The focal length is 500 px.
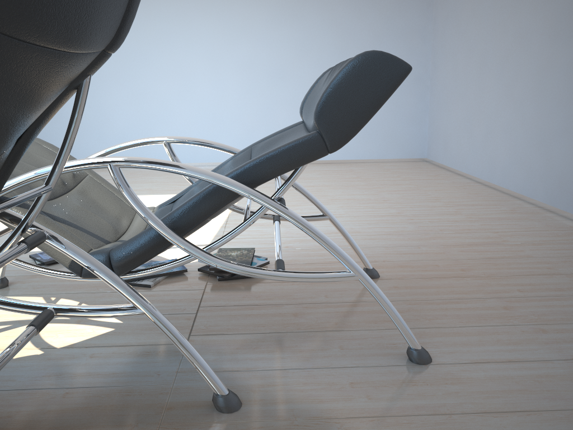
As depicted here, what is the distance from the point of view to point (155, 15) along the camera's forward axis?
19.2 feet

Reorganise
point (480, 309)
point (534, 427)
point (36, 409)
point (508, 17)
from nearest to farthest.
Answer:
1. point (534, 427)
2. point (36, 409)
3. point (480, 309)
4. point (508, 17)

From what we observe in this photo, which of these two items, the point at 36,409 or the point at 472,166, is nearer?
the point at 36,409

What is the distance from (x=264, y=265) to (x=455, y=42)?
401 centimetres

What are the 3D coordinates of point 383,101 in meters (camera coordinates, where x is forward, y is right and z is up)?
(1.42, 0.28, 0.32)

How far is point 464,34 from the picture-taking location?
5038mm

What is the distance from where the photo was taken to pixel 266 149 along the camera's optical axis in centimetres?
192

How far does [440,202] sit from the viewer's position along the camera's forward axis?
3.92m

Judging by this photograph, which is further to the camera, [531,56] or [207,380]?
[531,56]

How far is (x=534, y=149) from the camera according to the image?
376cm

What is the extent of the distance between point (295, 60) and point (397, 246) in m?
3.86

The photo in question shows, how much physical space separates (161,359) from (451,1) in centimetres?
514

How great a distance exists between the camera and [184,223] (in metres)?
1.50

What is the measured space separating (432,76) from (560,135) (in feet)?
9.37

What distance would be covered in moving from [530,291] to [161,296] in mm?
1583

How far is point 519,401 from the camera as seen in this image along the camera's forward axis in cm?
137

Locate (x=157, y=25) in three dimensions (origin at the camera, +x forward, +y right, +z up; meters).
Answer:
(5.87, -1.53, 2.24)

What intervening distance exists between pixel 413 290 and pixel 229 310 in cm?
80

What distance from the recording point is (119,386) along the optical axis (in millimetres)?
1475

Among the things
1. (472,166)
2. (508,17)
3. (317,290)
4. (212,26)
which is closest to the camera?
(317,290)

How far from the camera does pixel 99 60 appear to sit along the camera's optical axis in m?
1.07

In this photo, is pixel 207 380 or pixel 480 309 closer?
pixel 207 380

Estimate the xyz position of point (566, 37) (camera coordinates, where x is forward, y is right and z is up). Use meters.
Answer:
(3.33, 1.87, 1.19)
